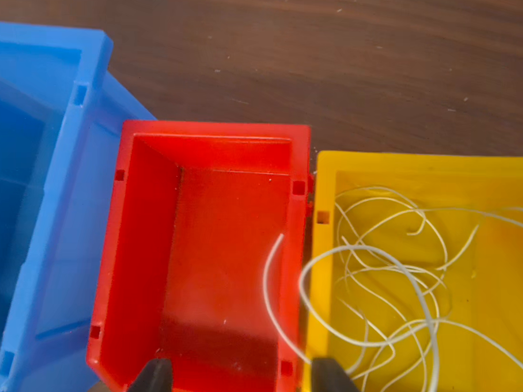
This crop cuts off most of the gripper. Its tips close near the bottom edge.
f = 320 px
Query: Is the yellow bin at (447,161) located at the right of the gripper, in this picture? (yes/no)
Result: Yes.
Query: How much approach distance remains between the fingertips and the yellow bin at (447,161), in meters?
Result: 0.099
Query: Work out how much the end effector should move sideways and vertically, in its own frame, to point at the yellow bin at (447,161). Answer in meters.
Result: 0.117 right and 0.027 up
